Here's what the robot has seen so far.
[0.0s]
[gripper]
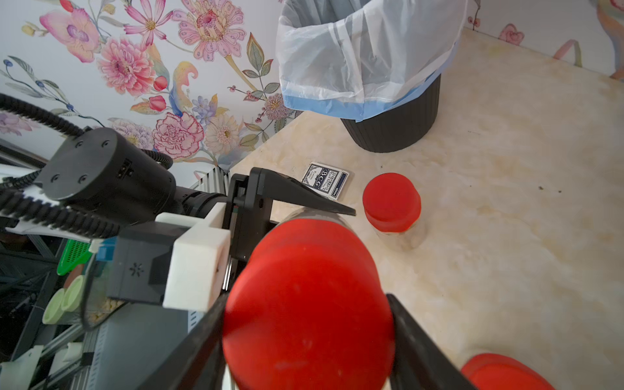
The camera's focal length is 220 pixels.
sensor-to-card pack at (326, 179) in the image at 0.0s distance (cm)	48.5
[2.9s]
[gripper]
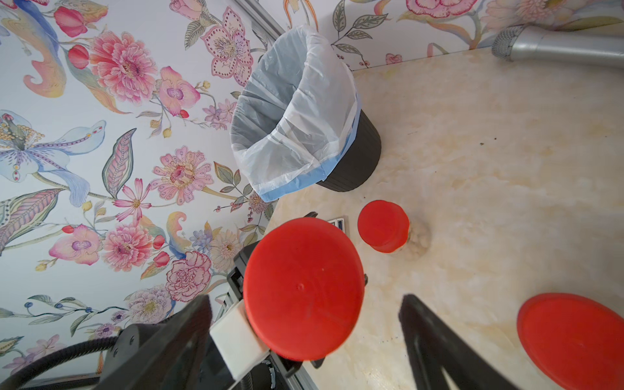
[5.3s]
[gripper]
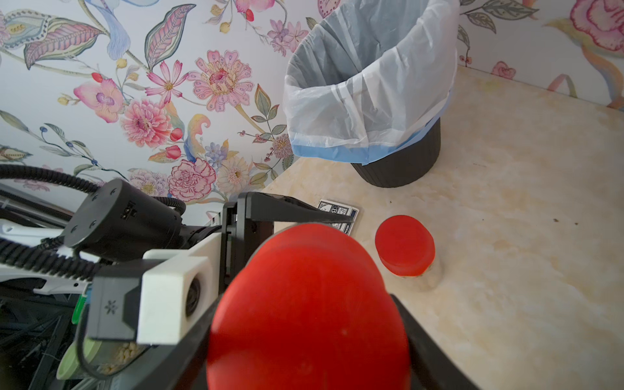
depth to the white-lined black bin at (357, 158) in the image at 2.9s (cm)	45.0
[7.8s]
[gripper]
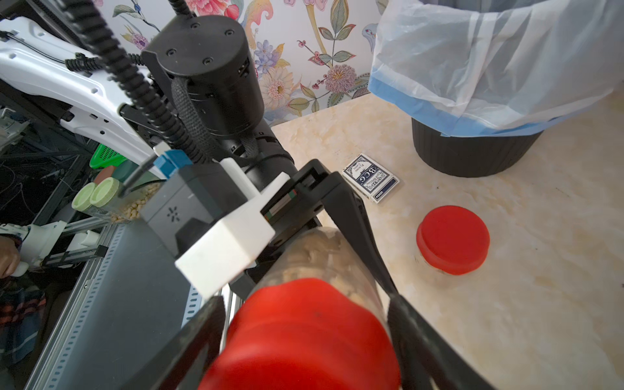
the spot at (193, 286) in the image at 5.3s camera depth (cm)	10.9
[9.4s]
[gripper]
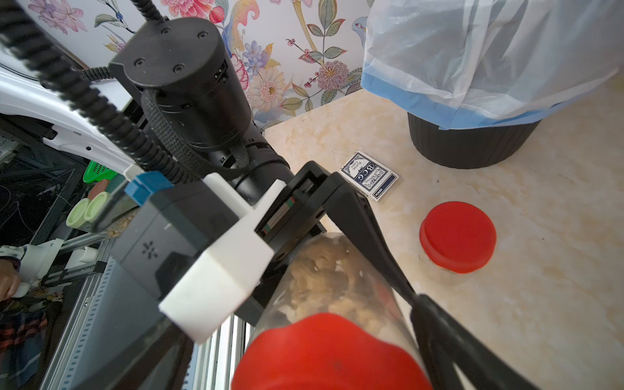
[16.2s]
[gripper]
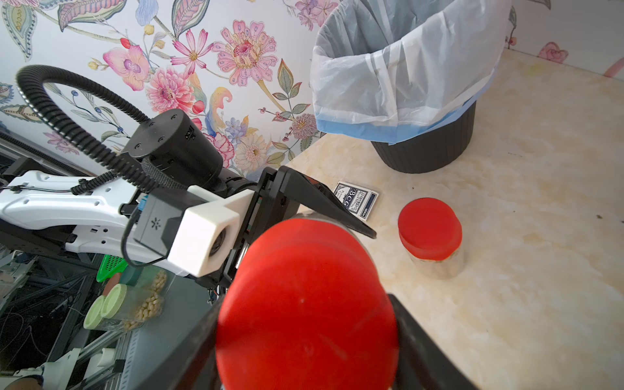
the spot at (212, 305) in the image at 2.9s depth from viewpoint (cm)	76.7
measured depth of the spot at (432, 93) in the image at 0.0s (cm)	36.4
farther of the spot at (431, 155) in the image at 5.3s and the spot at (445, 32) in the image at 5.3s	spot at (431, 155) in the image at 5.3s
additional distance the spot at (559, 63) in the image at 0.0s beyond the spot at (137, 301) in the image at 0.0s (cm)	27.5
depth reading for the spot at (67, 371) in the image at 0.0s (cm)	61.9
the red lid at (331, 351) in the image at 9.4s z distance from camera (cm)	6.0
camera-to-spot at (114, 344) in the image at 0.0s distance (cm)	60.5
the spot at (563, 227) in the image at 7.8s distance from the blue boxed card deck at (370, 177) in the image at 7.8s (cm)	28.4
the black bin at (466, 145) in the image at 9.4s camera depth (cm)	33.4
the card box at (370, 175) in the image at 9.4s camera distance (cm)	43.8
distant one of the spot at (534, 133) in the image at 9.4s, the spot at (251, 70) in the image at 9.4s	spot at (251, 70) in the image at 9.4s
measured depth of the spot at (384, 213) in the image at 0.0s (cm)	27.2
